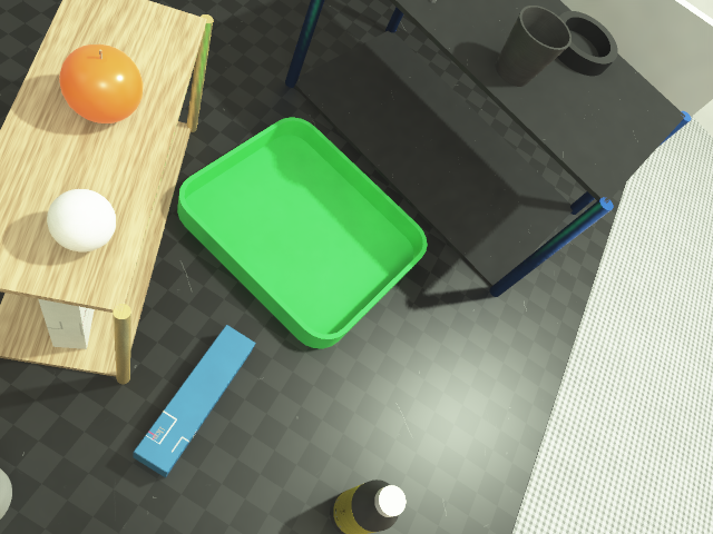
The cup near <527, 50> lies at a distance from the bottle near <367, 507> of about 56 centimetres.
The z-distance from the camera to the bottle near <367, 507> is 63 centimetres.
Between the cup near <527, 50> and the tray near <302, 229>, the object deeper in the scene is the tray.
